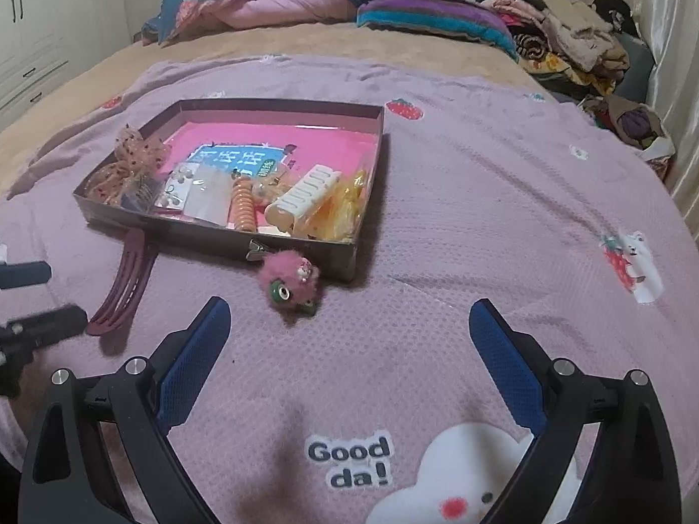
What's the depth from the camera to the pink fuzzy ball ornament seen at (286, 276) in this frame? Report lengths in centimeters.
18.4 cm

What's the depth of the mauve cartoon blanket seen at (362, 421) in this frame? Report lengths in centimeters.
14.5 cm

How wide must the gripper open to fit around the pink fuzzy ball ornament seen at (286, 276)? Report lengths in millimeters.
39 mm

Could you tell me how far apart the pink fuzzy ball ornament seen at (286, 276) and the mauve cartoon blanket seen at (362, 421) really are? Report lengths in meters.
0.098 m

